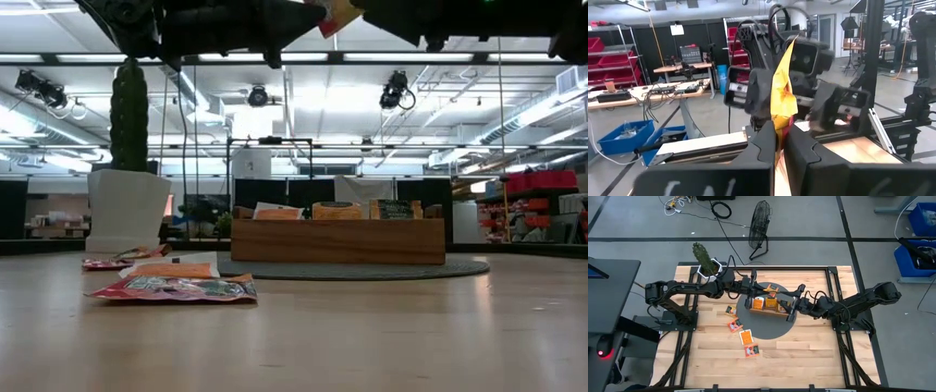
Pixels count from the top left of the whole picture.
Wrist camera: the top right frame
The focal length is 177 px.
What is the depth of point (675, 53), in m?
3.83
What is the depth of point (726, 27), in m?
3.79
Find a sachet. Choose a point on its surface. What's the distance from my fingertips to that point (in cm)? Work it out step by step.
Where the fingertips would meet: at (779, 130), depth ≈ 11.0 cm
Sachet: at (782, 98), depth ≈ 9.5 cm
Ahead = object depth - fingertip depth = 9.5 - 11.0 = -1.5 cm
Right of the fingertips ≈ 0.0 cm
Down from the fingertips ≈ -2.0 cm
Straight-line distance = sqrt(ahead^2 + right^2 + down^2) = sqrt((-1.5)^2 + 0.0^2 + (-2.0)^2) = 2.5 cm
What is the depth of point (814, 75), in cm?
24.1
